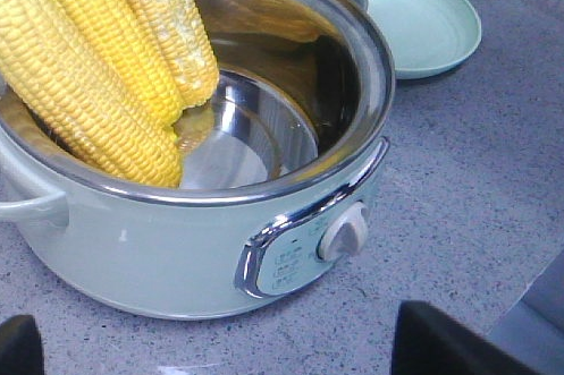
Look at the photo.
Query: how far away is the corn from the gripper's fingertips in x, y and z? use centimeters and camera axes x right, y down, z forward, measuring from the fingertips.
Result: [-9.4, -11.2, 15.9]
